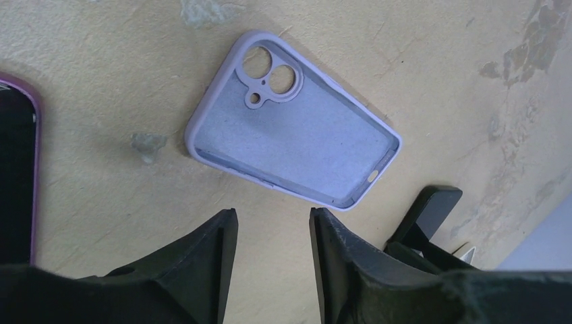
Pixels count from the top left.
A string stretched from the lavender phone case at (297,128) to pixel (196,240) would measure 10.5 centimetres.
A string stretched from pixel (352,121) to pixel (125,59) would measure 13.9 centimetres.
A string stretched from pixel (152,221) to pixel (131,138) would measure 5.5 centimetres.
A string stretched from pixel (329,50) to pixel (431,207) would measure 22.3 centimetres.
